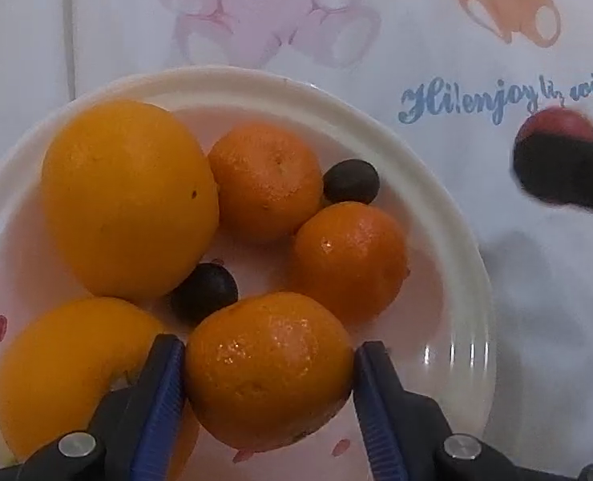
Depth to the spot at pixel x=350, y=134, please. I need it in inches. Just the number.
7.8

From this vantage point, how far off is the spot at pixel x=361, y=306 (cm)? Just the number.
16.8

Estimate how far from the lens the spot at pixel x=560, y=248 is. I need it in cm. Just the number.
21.9

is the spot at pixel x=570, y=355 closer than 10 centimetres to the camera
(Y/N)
N

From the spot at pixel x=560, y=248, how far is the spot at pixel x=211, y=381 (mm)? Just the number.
190

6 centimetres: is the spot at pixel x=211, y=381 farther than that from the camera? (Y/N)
Y

